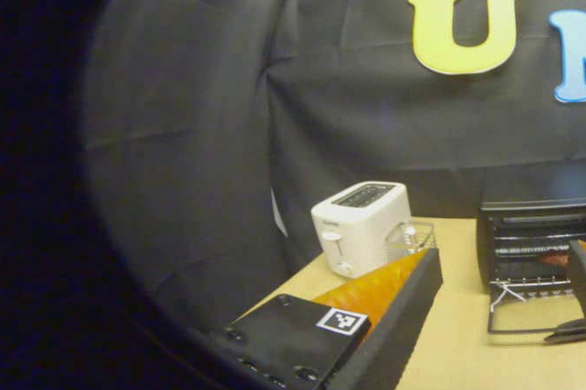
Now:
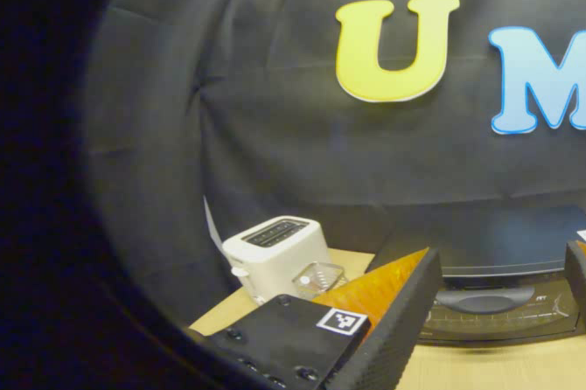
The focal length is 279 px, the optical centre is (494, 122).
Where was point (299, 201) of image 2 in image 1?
[378, 169]
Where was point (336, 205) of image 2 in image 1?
[415, 171]
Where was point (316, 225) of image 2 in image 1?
[402, 187]
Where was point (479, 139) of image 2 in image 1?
[544, 107]
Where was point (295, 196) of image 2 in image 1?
[374, 164]
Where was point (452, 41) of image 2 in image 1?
[518, 22]
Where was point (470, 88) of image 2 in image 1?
[535, 63]
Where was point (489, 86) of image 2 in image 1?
[552, 61]
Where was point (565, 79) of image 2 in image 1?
out of view
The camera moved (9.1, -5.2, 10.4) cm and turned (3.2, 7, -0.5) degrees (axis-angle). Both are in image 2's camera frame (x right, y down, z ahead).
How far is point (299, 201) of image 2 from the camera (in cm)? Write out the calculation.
Match in image 1: (378, 169)
Lens distortion: too large to triangulate
Estimated depth ~ 60.4 cm
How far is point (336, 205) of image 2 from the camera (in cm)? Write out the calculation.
Match in image 1: (415, 171)
Lens distortion: too large to triangulate
Estimated depth ~ 62.6 cm
